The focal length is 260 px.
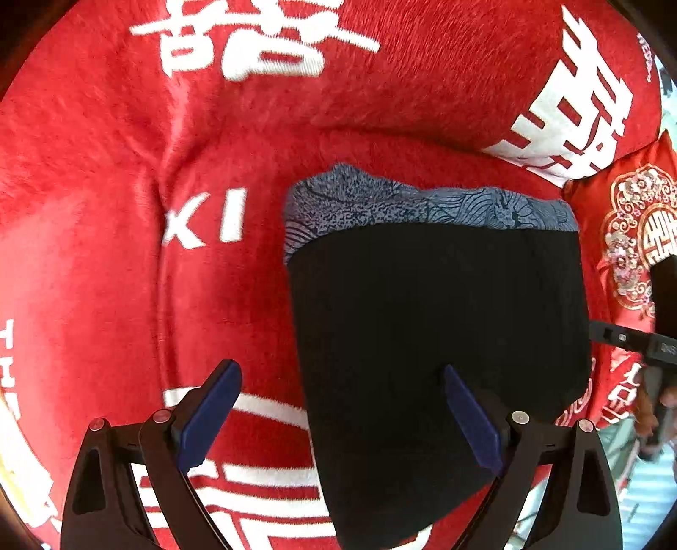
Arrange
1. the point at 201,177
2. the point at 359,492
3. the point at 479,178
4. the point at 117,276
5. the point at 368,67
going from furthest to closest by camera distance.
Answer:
the point at 479,178
the point at 201,177
the point at 117,276
the point at 368,67
the point at 359,492

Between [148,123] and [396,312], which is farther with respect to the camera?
[148,123]

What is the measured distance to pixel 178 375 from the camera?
16.8cm

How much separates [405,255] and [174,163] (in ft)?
0.754

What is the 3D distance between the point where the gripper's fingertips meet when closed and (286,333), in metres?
0.064

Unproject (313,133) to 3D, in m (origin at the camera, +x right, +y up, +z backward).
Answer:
(-0.027, 0.154, -0.228)

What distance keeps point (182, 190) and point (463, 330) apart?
0.272m

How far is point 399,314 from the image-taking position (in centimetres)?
11.6

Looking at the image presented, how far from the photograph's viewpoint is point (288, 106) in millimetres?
180

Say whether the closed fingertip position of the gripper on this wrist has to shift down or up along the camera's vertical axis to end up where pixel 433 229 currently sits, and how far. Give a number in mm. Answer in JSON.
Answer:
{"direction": "up", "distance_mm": 66}

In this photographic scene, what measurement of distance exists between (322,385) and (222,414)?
0.146 feet

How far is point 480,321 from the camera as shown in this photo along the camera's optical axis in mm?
122

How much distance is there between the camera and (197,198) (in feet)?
0.706

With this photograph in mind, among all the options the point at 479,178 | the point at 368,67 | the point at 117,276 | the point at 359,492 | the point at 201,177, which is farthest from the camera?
the point at 479,178

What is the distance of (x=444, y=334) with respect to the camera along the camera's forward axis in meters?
0.116

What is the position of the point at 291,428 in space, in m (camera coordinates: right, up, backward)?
(-0.034, -0.098, -0.163)

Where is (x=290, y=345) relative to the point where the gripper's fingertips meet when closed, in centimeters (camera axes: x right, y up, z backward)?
(-3.5, -0.5, -4.8)

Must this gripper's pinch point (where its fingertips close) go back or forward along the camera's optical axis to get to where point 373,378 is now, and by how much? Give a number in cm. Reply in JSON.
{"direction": "back", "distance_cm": 2.4}

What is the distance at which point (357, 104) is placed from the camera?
186 millimetres

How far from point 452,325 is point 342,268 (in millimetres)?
60

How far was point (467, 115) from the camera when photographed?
199 millimetres

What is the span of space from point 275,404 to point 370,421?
8.9 centimetres

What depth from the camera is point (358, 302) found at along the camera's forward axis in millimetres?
116

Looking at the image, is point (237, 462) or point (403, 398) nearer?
point (403, 398)

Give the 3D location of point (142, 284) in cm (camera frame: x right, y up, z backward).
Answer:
(-17.8, 0.3, -18.7)

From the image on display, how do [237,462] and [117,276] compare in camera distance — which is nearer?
[237,462]

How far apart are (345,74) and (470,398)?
0.719 ft
